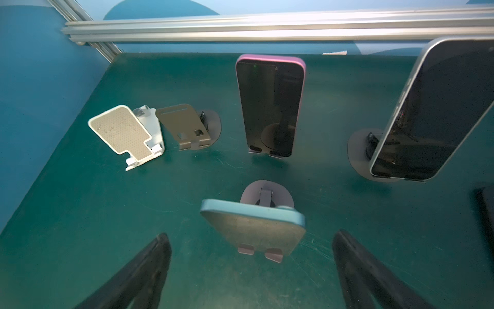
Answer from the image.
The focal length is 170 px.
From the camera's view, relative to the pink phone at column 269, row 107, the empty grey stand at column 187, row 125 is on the left.
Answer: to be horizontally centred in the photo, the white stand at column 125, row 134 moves right.
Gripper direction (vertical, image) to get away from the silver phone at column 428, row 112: down.
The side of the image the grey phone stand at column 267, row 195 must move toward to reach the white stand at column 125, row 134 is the left.
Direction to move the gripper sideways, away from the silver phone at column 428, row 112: left.
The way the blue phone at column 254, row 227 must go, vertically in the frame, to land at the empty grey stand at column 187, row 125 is up.
